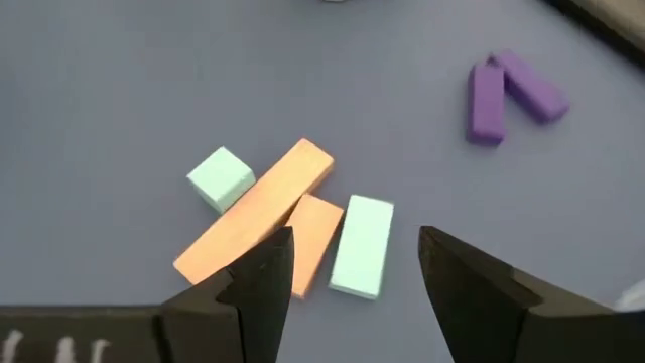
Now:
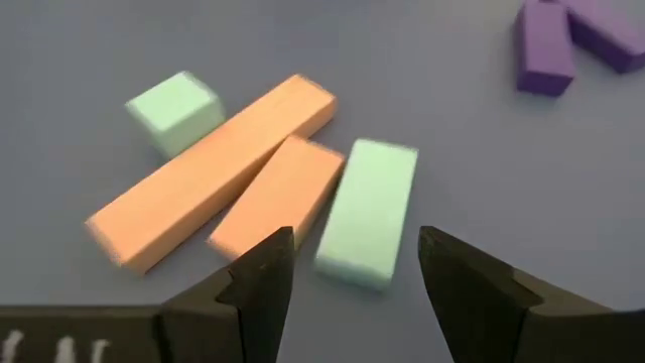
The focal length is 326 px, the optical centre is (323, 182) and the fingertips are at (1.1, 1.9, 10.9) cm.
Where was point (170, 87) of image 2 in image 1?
[215, 162]
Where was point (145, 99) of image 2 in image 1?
[197, 173]
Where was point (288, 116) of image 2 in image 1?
[301, 176]
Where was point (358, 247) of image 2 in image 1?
[355, 274]
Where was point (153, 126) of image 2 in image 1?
[209, 196]
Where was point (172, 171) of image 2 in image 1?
[225, 226]
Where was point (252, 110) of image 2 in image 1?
[273, 172]
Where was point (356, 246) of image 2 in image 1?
[353, 273]
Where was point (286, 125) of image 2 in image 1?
[301, 184]
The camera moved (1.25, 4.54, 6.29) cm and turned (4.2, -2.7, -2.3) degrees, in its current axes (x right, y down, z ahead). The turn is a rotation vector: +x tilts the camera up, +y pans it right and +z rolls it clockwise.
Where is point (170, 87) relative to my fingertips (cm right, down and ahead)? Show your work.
Same point in image 1: (215, 162)
Lens distortion: small
Without the rotation = (215, 162) rotated by (-4.2, 2.7, 2.3) degrees = (232, 182)
Parallax in y = 182 - 87 = 95 px
Pixels from centre = 182 - 182 = 0 px
Depth = (focal length * move down - pixels from centre * move ahead) / parallax = (326 * 4.54 - 0 * 6.29) / 95 = (1480.04 - 0) / 95 = 1480.04 / 95 = 15.6 cm
Right of the camera = (x - centre x) * depth / focal length = (170 - 323) * 15.6 / 326 = -7.3 cm
Down from the camera = (y - centre y) * depth / focal length = (87 - 182) * 15.6 / 326 = -4.5 cm
Offset = (right, down, depth) - fingertips = (-7.3, -4.5, 15.6) - (1.1, 1.9, 10.9) = (-8.4, -6.4, 4.7) cm
Between the fingers? no
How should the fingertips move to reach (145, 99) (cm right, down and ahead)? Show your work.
Same point in image 1: (197, 173)
Lens distortion: small
Without the rotation = (197, 173) rotated by (-4.2, 2.7, 2.3) degrees = (214, 192)
Parallax in y = 192 - 99 = 93 px
Pixels from centre = 192 - 182 = 10 px
Depth = (focal length * move down - pixels from centre * move ahead) / parallax = (326 * 4.54 - 10 * 6.29) / 93 = (1480.04 - 62.9) / 93 = 1417.14 / 93 = 15.2 cm
Right of the camera = (x - centre x) * depth / focal length = (145 - 323) * 15.2 / 326 = -8.3 cm
Down from the camera = (y - centre y) * depth / focal length = (99 - 182) * 15.2 / 326 = -3.9 cm
Offset = (right, down, depth) - fingertips = (-8.3, -3.9, 15.2) - (1.1, 1.9, 10.9) = (-9.4, -5.8, 4.3) cm
Between the fingers? no
